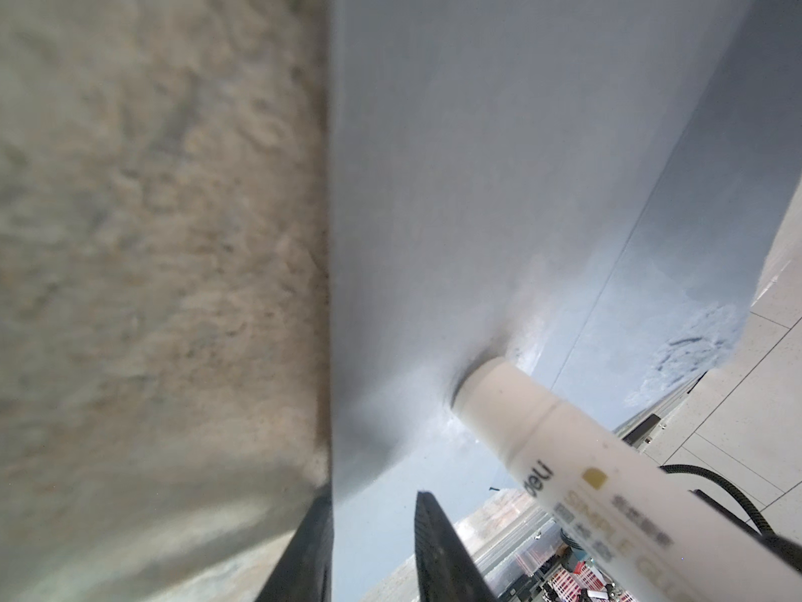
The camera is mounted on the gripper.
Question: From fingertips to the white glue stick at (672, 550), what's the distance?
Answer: 0.066 metres

